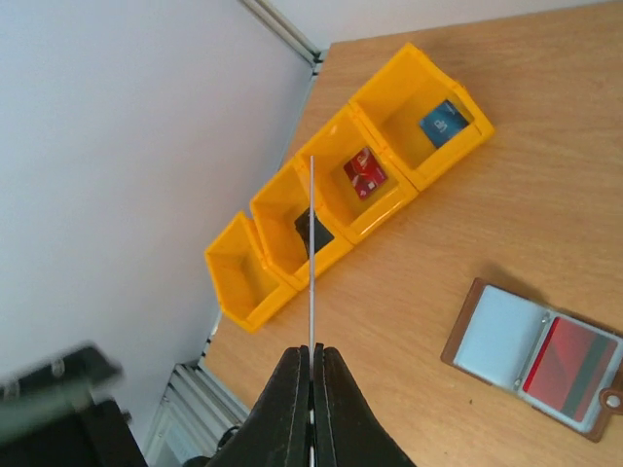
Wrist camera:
Projected onto the approach axis, the distance from the fingertips to the card holder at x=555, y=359 comes to 21.8 cm.
Compared with the jaws, the card holder is off to the right.
